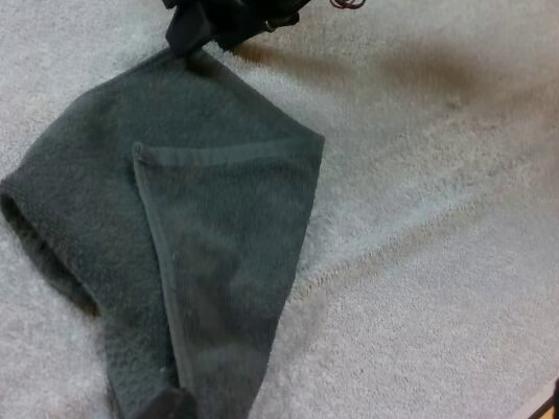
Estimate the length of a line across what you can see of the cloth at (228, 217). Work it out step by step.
Real size ≈ 18.6 cm
Edge pixels: (78, 305), (319, 165)
Apparent size = √((319 - 78)² + (305 - 165)²) = 279 px
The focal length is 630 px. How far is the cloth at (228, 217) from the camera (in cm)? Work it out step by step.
Depth = focal length × real size / apparent size = 630 × 18.6 / 279 = 42.0 cm
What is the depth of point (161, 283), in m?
0.39
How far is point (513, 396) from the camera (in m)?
0.43
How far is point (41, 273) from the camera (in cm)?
38.0
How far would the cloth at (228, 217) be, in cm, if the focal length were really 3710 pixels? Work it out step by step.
Depth = focal length × real size / apparent size = 3710 × 18.6 / 279 = 247.3 cm
